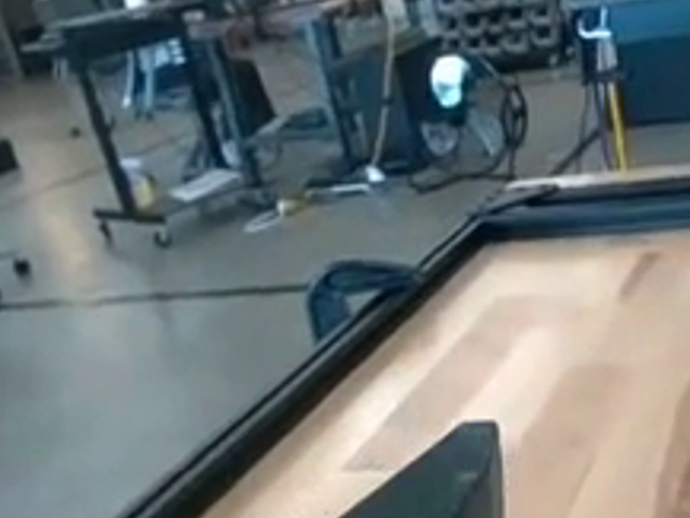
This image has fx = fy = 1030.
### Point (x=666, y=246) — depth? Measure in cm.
That's 51.2 cm.

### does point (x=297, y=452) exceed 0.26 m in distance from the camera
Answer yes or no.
yes

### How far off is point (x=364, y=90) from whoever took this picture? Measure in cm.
Roughly 357.7 cm from the viewpoint.

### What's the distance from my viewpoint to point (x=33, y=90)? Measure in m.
Depth: 4.737 m.

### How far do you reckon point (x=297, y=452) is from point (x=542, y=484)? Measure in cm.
They're about 11.7 cm apart.

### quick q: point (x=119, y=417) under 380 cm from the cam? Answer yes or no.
yes

